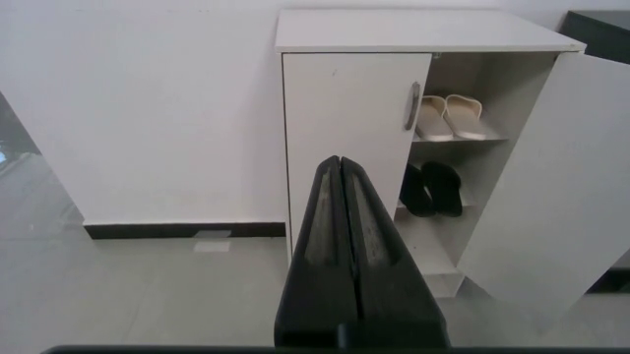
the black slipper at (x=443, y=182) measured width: 3 inches
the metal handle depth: 20 inches
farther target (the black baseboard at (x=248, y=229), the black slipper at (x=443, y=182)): the black baseboard
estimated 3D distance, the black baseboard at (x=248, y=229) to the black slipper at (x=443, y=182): 26 inches
